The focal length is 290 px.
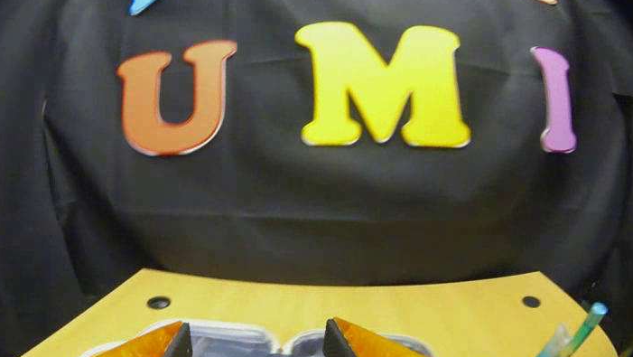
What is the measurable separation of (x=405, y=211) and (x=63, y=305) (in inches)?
36.38

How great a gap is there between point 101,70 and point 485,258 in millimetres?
1091

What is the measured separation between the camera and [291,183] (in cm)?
55.8

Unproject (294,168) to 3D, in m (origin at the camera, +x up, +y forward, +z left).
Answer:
(0.022, 0.553, 0.041)

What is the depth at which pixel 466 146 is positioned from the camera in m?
0.533

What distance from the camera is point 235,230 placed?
575 millimetres

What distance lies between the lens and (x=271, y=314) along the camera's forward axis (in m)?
0.463

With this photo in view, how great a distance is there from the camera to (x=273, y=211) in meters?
0.565

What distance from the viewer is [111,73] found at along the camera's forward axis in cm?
55.5

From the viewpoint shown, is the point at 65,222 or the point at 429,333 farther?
the point at 65,222

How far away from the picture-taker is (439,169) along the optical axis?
0.540 m

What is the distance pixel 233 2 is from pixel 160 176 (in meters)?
0.491

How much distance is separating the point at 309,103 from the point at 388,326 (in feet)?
1.599

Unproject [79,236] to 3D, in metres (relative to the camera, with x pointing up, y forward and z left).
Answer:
(-0.166, 0.571, 0.634)

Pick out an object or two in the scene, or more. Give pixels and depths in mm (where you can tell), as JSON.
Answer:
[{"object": "wooden table", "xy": [464, 316], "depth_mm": 450}, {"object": "tubes", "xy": [562, 343]}]

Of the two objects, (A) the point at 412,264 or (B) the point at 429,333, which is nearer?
(B) the point at 429,333

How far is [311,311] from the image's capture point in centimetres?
48.4

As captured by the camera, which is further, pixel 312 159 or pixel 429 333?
pixel 312 159
